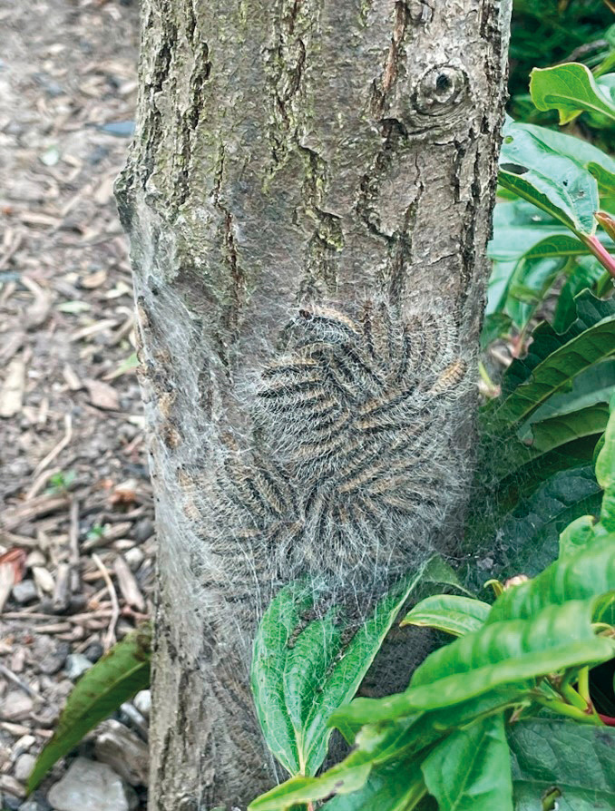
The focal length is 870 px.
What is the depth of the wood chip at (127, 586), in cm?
65.5
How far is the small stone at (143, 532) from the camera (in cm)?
69.1
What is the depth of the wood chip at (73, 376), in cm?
82.9
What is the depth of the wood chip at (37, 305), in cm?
89.5
